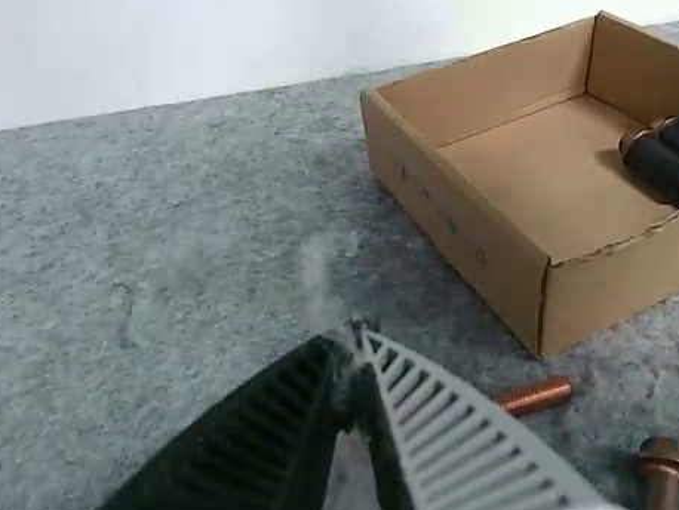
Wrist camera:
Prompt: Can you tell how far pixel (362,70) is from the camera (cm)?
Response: 45.5 cm

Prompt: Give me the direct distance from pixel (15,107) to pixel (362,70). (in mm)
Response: 228 mm

